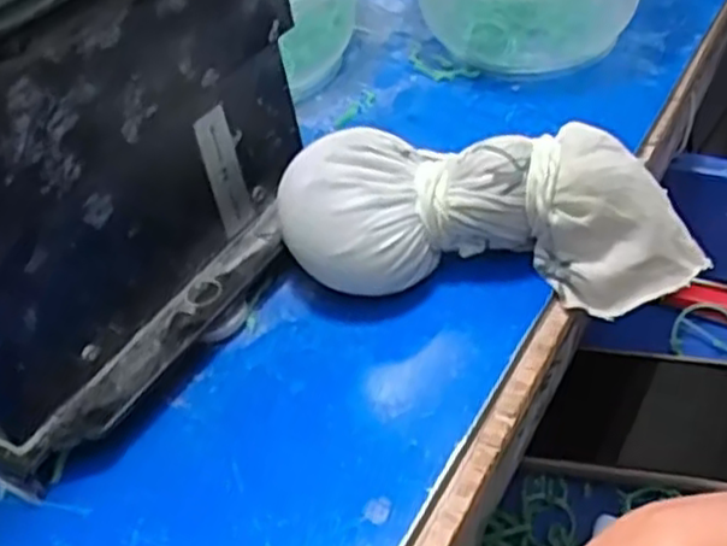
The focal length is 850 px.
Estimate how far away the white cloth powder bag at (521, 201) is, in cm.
30.1
